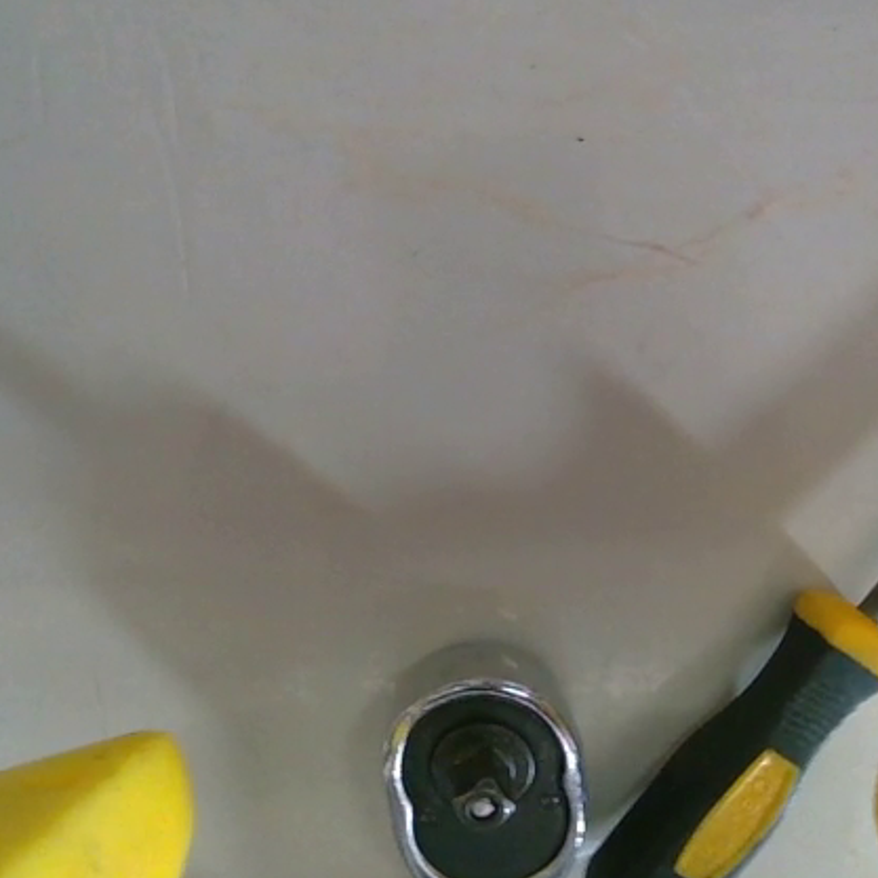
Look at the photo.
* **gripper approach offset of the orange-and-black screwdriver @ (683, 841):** 0.012 m.
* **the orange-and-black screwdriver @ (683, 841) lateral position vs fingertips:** Right 0.021 m.
